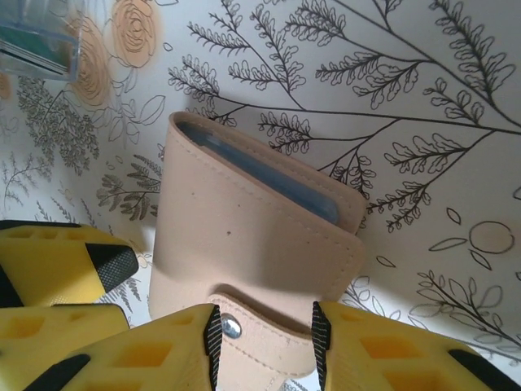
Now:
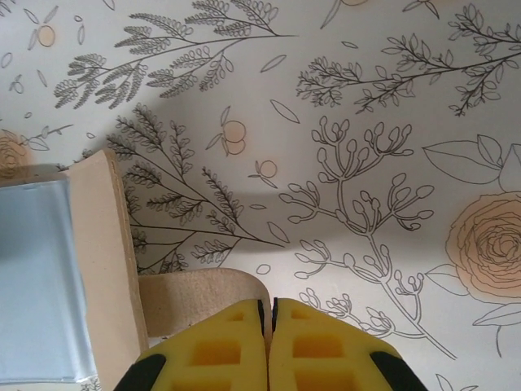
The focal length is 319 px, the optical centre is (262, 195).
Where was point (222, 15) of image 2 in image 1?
out of view
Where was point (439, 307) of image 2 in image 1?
out of view
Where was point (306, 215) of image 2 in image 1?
out of view
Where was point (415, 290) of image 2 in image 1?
out of view
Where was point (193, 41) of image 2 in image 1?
out of view
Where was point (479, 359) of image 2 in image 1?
out of view
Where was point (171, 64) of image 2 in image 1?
out of view
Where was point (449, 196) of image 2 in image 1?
out of view
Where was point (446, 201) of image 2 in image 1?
out of view
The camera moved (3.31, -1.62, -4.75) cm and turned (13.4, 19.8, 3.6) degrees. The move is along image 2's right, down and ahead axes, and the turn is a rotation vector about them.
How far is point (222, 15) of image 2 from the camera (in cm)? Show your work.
Same point in image 1: out of view, so can't triangulate
Depth ~ 12.3 cm
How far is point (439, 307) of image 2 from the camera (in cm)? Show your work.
Same point in image 1: out of view, so can't triangulate
Depth ~ 11.8 cm
